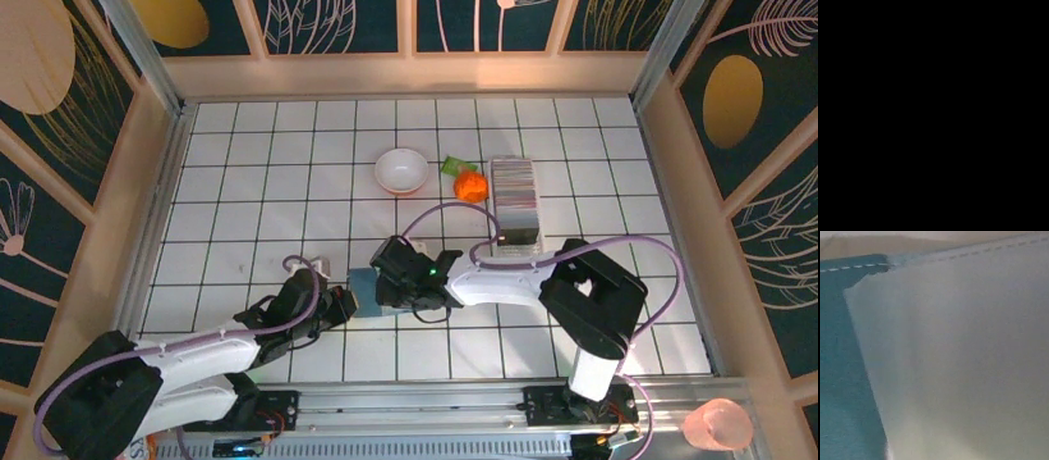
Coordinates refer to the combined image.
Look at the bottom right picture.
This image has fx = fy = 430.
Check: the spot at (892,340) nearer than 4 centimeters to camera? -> No
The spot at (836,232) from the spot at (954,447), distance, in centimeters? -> 6.7 centimeters
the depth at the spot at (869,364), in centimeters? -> 10.7 centimeters
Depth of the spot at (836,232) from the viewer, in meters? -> 0.124 meters
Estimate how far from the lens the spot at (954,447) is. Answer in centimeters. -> 9.6 centimeters
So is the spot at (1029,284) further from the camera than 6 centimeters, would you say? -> Yes
